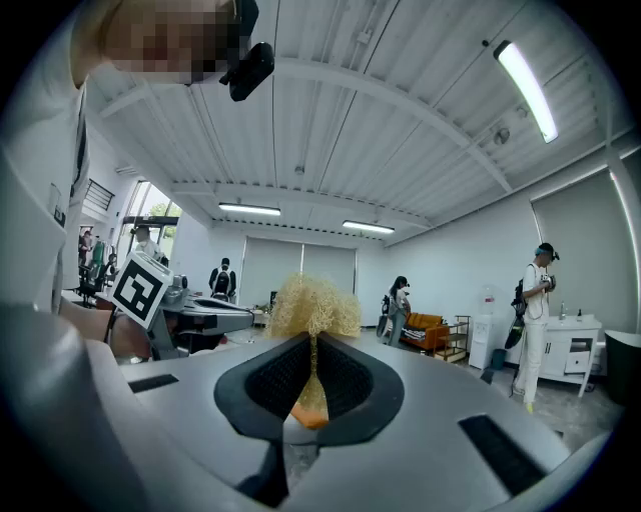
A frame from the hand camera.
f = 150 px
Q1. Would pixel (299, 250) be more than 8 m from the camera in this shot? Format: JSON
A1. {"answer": false}

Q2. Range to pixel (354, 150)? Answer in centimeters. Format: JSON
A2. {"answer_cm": 154.0}

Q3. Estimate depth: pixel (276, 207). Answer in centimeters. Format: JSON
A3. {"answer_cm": 297.0}

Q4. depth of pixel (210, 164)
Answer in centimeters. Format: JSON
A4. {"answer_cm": 167.9}

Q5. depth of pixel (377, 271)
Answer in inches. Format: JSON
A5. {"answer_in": 175.0}

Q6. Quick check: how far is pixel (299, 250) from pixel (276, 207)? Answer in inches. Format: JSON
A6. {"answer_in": 58.6}

